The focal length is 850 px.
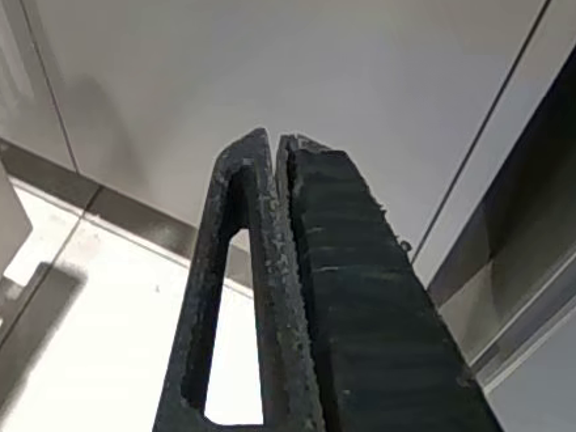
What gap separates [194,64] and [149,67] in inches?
1.72

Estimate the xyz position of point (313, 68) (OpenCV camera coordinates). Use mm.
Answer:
(13, -85, 484)

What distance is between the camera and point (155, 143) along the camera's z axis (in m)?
0.66

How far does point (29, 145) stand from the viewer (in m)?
0.78

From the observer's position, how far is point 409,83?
1.507ft

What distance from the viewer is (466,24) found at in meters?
0.41

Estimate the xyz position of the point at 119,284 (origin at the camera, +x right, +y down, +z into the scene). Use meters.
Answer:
(-0.175, 0.070, 0.848)

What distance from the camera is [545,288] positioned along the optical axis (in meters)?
0.45

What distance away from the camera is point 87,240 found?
867 mm

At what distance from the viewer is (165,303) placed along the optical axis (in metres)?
0.84

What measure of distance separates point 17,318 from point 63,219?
4.59 inches

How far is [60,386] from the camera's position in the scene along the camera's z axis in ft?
2.65

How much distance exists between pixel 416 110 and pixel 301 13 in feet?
0.28

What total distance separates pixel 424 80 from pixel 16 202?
42.7 centimetres

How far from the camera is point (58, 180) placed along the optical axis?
0.90 meters

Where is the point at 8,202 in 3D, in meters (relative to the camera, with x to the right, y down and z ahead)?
(-0.246, -0.012, 0.714)
